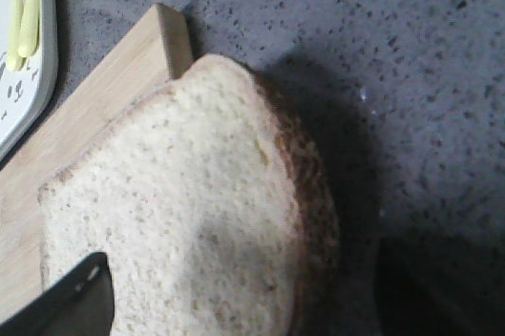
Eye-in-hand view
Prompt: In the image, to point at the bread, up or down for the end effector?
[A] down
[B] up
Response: B

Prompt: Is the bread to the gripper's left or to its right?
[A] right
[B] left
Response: B

